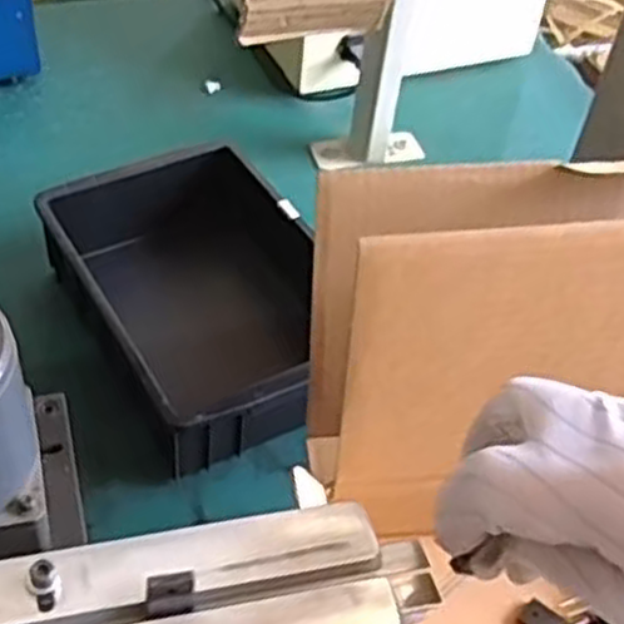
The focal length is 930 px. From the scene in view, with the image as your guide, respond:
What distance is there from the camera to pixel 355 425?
0.440 metres

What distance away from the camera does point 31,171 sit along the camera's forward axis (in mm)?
972

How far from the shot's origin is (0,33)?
102.9cm

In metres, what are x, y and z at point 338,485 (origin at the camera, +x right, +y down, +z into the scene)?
(0.012, 0.084, 0.462)

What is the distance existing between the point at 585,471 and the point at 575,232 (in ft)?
0.497

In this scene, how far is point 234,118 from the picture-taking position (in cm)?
106.0

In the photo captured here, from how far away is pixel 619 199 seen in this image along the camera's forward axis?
48.2cm

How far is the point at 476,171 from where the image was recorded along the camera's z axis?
462 millimetres

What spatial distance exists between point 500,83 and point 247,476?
667mm

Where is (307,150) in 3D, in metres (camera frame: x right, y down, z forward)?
(-0.007, -0.178, 1.029)

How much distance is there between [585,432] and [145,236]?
0.609 m

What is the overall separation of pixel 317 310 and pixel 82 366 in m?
0.360

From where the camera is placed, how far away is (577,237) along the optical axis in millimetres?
402

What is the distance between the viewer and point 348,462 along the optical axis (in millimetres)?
454

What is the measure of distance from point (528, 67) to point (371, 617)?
999 millimetres

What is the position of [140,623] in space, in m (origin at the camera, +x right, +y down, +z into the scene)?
(-0.056, 0.101, 0.299)

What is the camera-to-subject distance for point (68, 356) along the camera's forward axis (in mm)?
783

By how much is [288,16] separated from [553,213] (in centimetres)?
17.5
